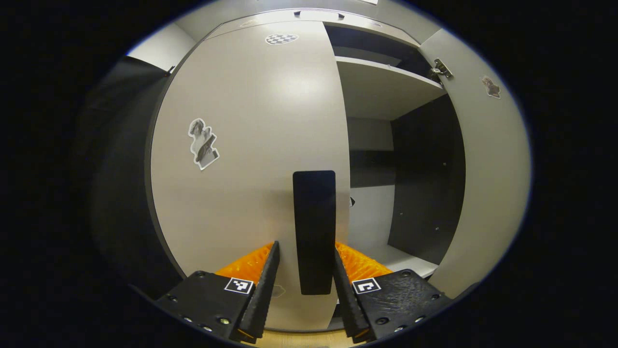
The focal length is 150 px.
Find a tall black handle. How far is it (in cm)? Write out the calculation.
Position in the image: (314, 232)
Edges: (295, 233), (335, 232)
Apparent span = √((335 - 295)² + (233 - 232)²) = 40 px
Real span ≈ 3.0 cm
Depth = focal length × real span / apparent span = 150 × 3.0 / 40 = 11.2 cm
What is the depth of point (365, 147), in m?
0.43
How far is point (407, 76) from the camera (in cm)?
16.6
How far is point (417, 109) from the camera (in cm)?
27.9
